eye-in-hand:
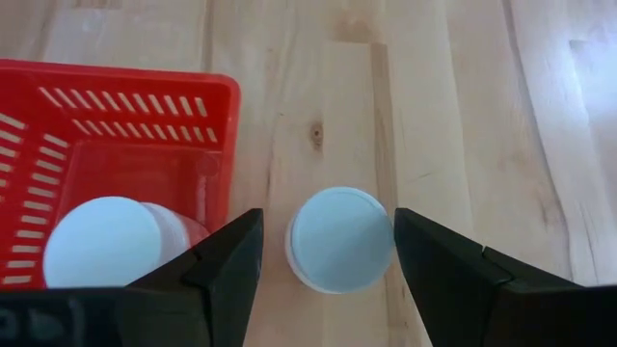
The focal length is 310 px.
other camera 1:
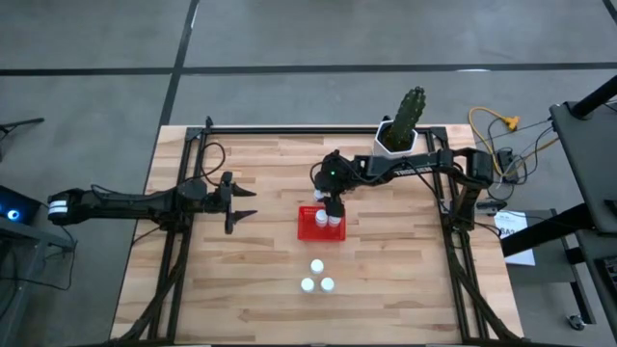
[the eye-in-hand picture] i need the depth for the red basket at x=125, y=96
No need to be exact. 15 cm
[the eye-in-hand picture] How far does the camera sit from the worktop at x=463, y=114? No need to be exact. 20 cm
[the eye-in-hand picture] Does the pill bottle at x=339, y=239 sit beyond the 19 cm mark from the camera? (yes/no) no
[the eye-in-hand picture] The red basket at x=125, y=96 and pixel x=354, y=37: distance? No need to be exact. 15 cm
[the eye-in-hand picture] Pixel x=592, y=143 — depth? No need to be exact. 20 cm
